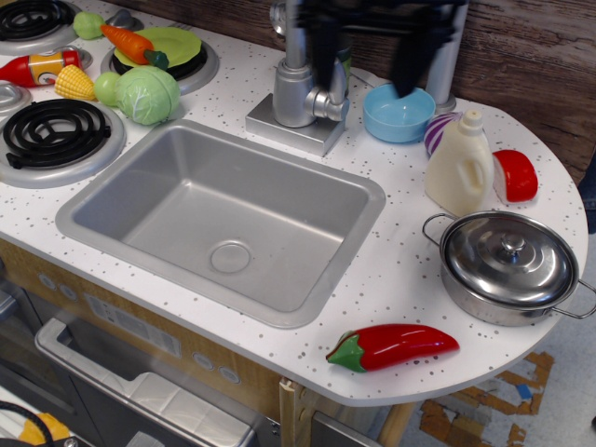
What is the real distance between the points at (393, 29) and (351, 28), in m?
0.026
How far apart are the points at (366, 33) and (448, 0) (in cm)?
5.1
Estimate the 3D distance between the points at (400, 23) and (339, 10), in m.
0.038
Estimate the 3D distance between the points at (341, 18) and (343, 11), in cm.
0.7
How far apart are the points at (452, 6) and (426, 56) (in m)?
0.032
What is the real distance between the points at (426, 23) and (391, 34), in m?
0.022
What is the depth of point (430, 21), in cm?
34.2
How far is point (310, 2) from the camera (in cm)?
34.1
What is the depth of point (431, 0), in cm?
33.0
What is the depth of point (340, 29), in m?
0.342
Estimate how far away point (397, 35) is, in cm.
34.9
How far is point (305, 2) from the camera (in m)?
0.329
